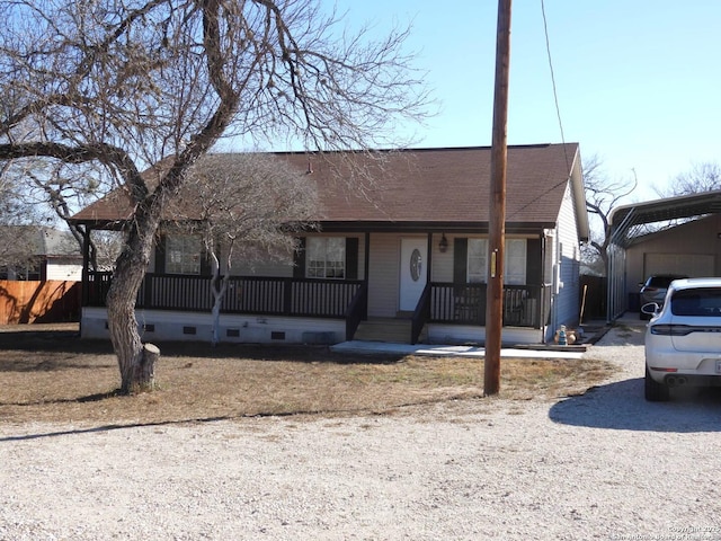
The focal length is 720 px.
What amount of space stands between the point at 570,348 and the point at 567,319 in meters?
5.76

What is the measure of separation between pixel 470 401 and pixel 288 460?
152 inches

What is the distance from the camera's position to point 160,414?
904 centimetres

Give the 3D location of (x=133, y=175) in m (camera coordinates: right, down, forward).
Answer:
(-3.14, -1.32, 10.01)

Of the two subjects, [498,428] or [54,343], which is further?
[54,343]

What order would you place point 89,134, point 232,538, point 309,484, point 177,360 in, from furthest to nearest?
point 177,360
point 89,134
point 309,484
point 232,538

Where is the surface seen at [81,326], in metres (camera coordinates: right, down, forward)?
(-7.61, 1.52, 19.73)

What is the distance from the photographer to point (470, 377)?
12.4 meters

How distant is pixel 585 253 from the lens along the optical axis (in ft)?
169

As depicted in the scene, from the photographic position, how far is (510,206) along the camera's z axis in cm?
1664

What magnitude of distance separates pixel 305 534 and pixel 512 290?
12287 millimetres

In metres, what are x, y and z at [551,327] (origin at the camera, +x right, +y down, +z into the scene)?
(4.60, 1.37, 17.41)

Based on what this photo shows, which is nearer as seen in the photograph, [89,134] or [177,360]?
[89,134]

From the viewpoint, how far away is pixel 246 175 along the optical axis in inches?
583

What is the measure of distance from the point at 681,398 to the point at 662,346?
1.29 meters

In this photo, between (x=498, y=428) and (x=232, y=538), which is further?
(x=498, y=428)

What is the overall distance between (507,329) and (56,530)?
41.8 ft

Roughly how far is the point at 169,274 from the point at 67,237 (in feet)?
74.8

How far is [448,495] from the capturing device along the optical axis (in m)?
5.32

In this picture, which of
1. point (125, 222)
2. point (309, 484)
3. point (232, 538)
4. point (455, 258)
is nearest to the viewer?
point (232, 538)

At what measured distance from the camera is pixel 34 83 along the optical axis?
9109 mm

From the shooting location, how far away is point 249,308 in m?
18.2

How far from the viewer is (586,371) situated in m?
12.6
